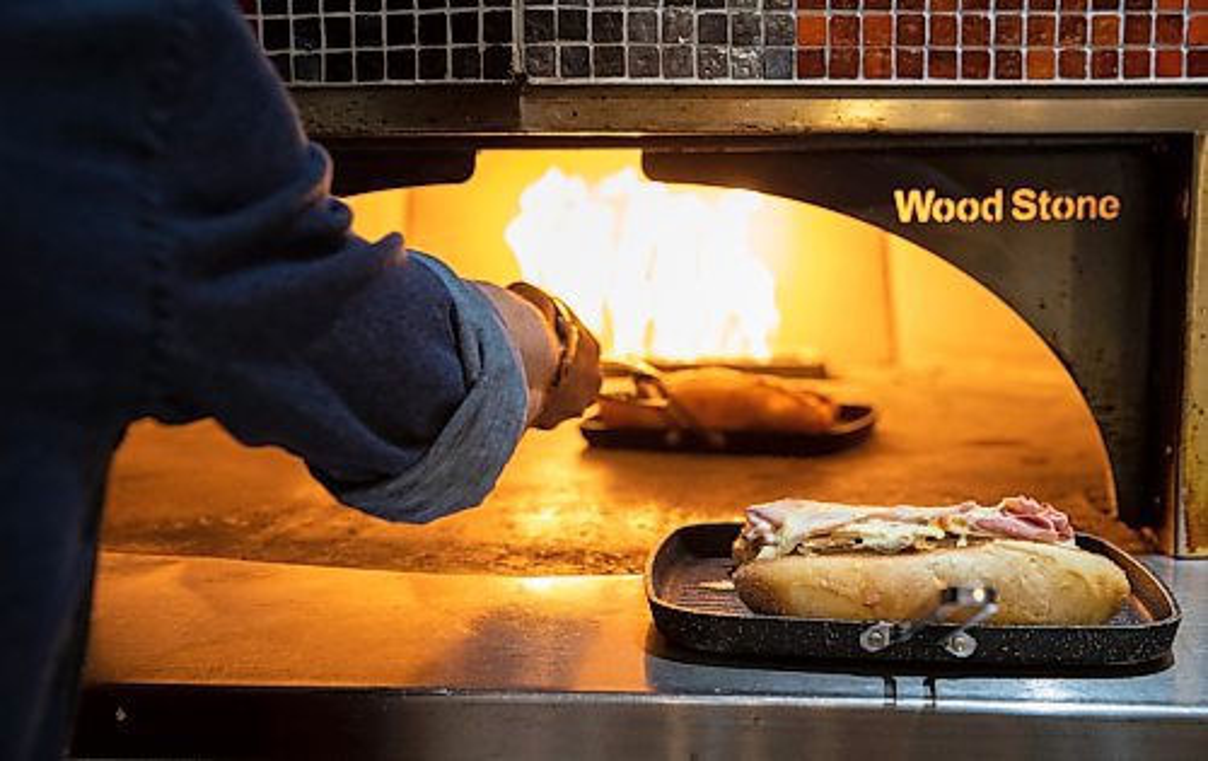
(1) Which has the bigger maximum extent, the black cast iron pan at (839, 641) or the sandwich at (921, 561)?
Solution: black cast iron pan
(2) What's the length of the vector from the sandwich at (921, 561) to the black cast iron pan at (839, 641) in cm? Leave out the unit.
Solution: 6
